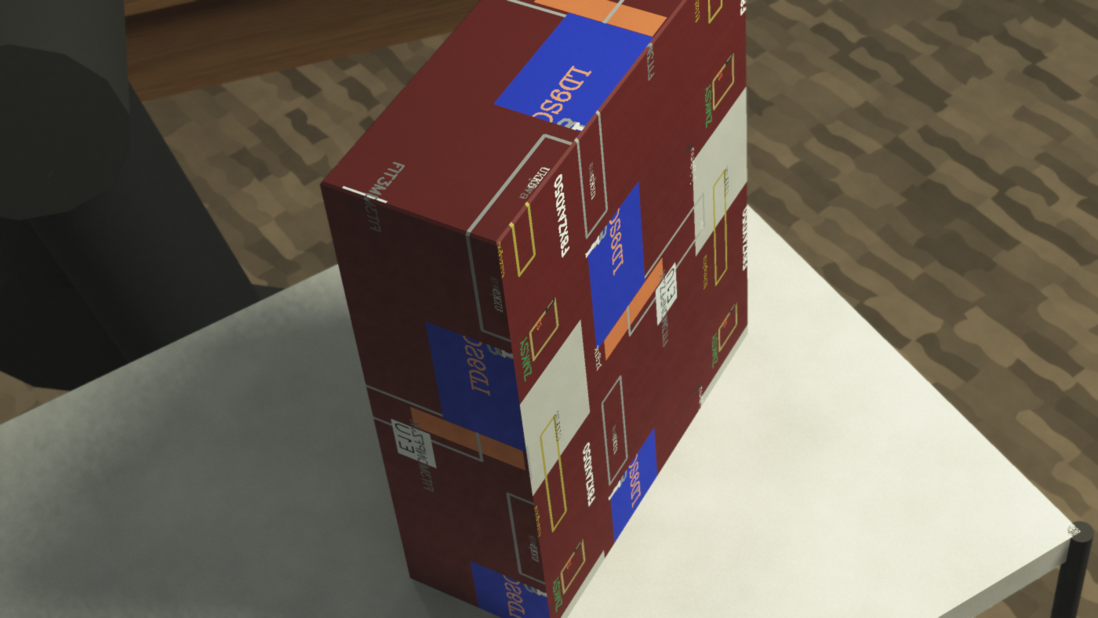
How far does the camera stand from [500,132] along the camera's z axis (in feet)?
1.866

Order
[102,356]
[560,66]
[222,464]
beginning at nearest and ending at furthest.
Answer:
[560,66] < [222,464] < [102,356]

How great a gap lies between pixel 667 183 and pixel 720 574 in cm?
14.9

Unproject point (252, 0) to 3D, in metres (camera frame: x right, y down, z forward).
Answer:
(-0.386, -0.401, 2.539)

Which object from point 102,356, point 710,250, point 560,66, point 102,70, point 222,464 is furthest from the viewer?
point 102,356

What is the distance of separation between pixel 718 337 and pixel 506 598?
0.134 m

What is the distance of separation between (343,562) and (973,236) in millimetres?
1570

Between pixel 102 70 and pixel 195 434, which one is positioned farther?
pixel 102 70

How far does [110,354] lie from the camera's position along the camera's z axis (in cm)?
113.1

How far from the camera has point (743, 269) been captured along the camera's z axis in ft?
2.434

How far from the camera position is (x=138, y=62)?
8.110 ft

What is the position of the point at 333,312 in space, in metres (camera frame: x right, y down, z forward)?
(-0.088, 0.001, 0.799)

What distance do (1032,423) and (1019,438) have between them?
0.024 meters

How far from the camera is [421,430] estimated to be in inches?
24.76

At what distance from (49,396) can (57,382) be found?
3.340 ft

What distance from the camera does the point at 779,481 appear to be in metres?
0.723

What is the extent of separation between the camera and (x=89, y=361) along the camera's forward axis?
3.714 ft

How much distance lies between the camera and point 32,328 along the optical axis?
1.104 metres

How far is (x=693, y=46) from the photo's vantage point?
0.622 metres

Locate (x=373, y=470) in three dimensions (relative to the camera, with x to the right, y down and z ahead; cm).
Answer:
(-6.7, 6.2, 74.2)

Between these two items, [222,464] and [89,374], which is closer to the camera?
[222,464]

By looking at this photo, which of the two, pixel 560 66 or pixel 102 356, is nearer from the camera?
pixel 560 66

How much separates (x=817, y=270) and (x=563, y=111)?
1613mm
